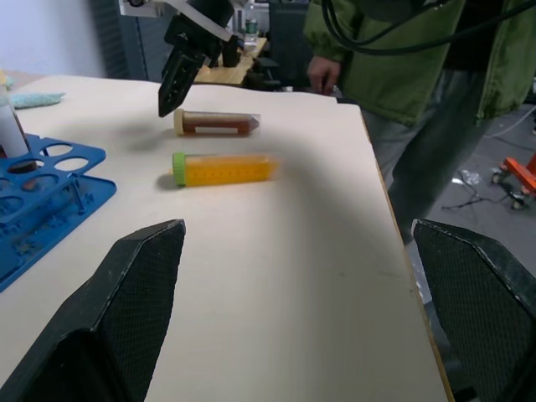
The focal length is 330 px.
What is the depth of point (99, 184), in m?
0.334
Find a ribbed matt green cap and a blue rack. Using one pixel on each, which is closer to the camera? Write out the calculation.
Ribbed matt green cap: at (179, 158), depth ≈ 33.2 cm
Blue rack: at (28, 204), depth ≈ 23.9 cm
Compare the depths: 23.9 < 33.2
Closer to the camera: blue rack
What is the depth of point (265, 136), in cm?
45.5
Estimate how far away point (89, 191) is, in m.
0.323
